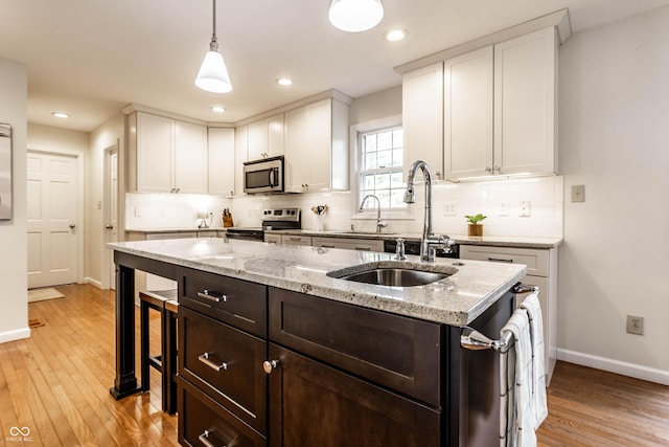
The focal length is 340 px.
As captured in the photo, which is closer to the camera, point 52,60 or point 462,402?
point 462,402

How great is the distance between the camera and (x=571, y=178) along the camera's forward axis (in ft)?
8.59

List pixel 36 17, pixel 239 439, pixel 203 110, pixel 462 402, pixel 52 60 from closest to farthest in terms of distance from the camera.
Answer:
pixel 462 402, pixel 239 439, pixel 36 17, pixel 52 60, pixel 203 110

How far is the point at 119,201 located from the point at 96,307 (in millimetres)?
1366

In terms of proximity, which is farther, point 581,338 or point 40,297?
point 40,297

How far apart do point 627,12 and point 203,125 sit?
185 inches

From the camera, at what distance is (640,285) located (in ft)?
7.75

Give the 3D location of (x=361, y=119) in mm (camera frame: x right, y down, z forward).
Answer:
(309, -1200, 3951)

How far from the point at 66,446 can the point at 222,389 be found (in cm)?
102

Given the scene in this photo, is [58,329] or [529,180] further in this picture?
[58,329]

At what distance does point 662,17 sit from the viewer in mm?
2311

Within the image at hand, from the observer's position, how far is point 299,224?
14.7ft

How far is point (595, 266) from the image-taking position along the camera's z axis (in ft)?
8.28

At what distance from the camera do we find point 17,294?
10.2ft

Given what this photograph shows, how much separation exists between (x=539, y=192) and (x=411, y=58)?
1585 mm

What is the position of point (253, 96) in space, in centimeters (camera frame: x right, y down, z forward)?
(-95, -148, 399)

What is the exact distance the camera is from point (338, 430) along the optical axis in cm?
92

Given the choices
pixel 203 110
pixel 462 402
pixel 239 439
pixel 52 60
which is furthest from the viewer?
pixel 203 110

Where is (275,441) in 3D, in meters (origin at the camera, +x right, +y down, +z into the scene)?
(-0.19, 0.70, 1.10)

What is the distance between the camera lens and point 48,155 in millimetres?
5262

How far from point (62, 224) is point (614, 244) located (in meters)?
7.01

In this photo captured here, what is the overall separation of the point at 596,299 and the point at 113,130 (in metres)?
5.84

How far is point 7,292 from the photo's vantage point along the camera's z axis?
305cm
